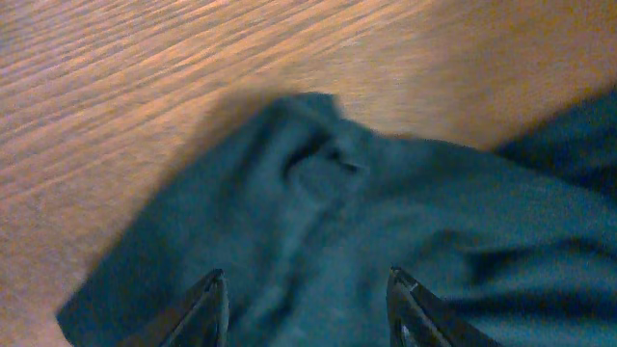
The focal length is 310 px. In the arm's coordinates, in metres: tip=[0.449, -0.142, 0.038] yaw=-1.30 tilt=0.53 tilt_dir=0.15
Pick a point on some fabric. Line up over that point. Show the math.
Fabric: pixel (315, 202)
Going straight down, the gripper lands at: (300, 256)
Error right in the image ≈ 0.007 m
Error up in the image ≈ 0.024 m
Image right, in the arm's axes = (cos(yaw), sin(yaw)) = (cos(-1.30), sin(-1.30)) = (0.267, -0.964)
Image up, in the arm's axes = (-sin(yaw), cos(yaw)) = (0.964, 0.267)
Move = error right × image right + error up × image up = 0.007 × (0.267, -0.964) + 0.024 × (0.964, 0.267) = (0.025, 0.000) m
New position = tip + move = (0.449, -0.142) + (0.025, 0.000) = (0.474, -0.142) m
Distance to move = √(0.025² + 0.000²) = 0.025 m
Already lined up (within 0.02 m)? 0.025 ≥ 0.02, so no
